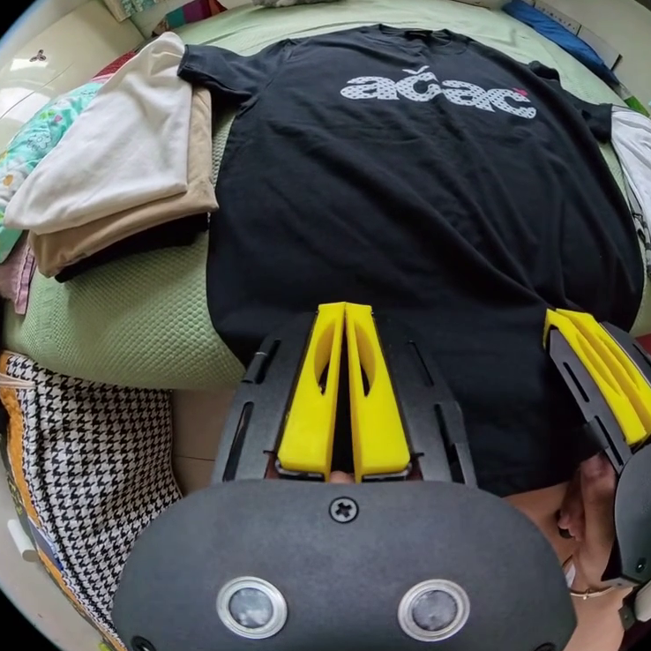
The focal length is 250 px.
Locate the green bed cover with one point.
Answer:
(124,325)

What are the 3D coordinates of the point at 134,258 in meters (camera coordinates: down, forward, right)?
(-0.084, 0.261, -0.249)

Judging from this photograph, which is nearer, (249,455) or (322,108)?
(249,455)

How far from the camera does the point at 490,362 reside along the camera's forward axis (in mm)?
179

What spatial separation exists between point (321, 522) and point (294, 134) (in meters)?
0.35

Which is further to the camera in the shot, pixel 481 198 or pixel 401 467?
pixel 481 198

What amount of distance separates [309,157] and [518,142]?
28.1 centimetres

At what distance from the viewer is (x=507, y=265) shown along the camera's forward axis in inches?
7.62

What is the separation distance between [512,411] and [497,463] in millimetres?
45

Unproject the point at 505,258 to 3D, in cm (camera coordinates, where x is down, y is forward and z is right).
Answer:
(-6.5, 19.4, 17.2)

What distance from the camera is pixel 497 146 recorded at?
21.4 cm

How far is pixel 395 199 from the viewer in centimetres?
21.6

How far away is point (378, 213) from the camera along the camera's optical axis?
0.718 ft

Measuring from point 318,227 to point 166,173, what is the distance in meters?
0.18

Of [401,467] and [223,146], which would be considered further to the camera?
[223,146]

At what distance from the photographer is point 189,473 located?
2.188 ft

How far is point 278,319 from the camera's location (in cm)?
22.5

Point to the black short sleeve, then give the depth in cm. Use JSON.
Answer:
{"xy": [415, 219], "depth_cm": 21.0}

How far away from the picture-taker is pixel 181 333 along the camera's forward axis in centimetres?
25.3
